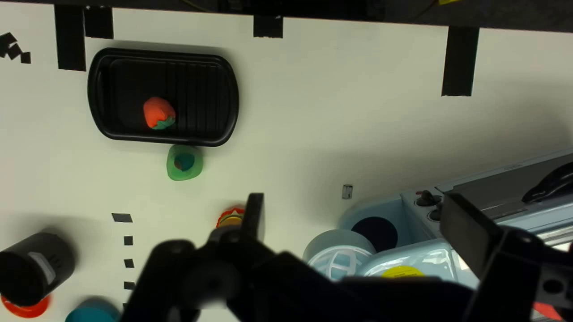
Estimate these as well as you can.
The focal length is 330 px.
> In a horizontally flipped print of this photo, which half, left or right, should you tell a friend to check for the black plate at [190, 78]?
Right
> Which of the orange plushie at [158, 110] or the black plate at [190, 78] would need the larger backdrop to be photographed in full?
The black plate
